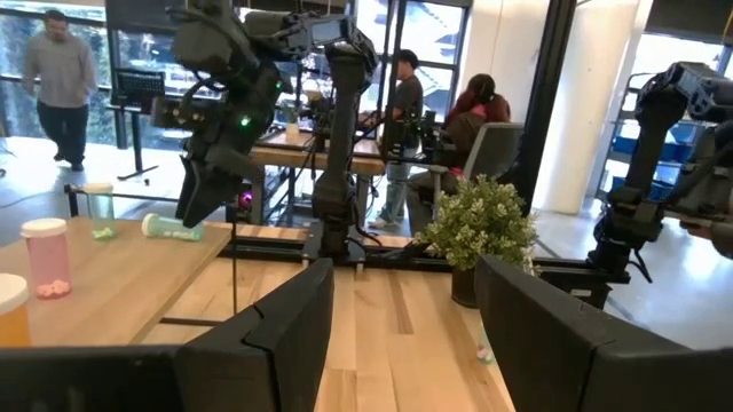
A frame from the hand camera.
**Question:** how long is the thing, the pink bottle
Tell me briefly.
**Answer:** Roughly 65 millimetres.

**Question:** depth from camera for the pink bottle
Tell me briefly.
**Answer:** Somewhere near 287 millimetres.

